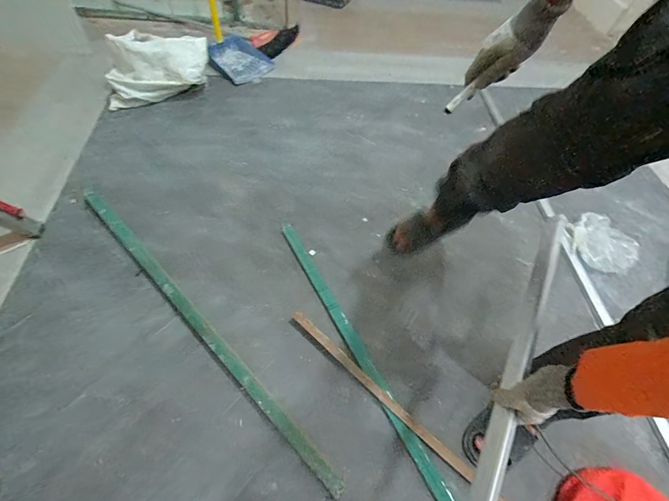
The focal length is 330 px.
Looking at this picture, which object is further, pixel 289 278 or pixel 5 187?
pixel 5 187

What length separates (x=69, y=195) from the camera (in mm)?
1189

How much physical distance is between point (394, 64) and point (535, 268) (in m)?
1.52

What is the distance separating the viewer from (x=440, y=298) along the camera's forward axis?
3.599 feet

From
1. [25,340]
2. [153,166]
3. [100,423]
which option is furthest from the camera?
[153,166]

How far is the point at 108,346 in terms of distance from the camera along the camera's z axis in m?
0.92

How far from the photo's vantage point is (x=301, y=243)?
1.15 m

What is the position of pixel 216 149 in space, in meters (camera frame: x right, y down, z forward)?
(-0.513, -0.439, 1.417)

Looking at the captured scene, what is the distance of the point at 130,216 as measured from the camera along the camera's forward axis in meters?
1.13

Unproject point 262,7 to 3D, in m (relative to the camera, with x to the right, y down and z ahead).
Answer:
(-0.488, -1.649, 2.213)

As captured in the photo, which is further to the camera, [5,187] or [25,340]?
[5,187]

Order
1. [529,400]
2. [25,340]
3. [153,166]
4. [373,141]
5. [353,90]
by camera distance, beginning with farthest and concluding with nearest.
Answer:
[353,90], [373,141], [153,166], [25,340], [529,400]

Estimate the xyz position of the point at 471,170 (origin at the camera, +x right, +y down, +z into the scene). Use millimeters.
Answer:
(244, -142, 582)

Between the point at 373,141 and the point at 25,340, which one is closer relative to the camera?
the point at 25,340

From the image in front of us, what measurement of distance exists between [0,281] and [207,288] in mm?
634

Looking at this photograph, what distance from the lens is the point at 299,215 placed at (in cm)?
123.5

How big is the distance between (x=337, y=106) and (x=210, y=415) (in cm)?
146.3

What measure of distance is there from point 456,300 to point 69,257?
4.221 feet

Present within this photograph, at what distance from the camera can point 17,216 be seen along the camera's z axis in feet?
3.31

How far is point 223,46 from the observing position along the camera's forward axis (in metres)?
1.78

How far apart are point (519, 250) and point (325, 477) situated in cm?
95.7

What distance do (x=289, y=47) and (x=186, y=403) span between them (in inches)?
73.13

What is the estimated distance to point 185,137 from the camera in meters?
1.43
